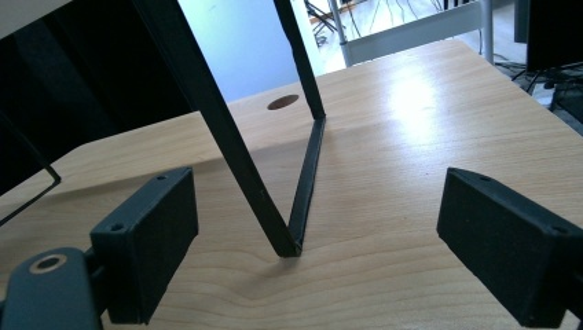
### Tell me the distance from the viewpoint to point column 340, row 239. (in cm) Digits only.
17.9

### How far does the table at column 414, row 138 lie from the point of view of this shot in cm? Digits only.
24.3

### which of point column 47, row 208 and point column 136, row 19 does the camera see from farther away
point column 136, row 19

